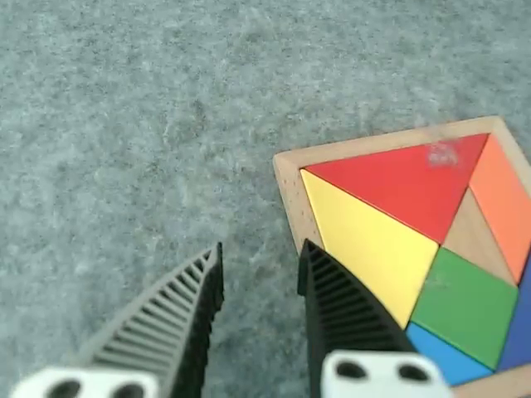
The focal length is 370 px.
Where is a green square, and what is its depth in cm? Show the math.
Location: (465, 303)
Edge pixels: (424, 284), (507, 330)
Span in the image = √((507 - 424)² + (330 - 284)²) = 95 px
True span ≈ 3.6 cm
Depth = focal length × true span / span in the image = 370 × 3.6 / 95 = 14.0 cm
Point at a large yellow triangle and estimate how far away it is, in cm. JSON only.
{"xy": [373, 240], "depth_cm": 16.0}
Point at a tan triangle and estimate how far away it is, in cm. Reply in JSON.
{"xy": [474, 236], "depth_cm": 16.8}
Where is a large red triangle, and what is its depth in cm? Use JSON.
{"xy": [398, 177], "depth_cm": 17.2}
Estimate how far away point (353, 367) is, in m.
0.074
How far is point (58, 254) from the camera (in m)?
0.159
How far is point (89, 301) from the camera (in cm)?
15.2
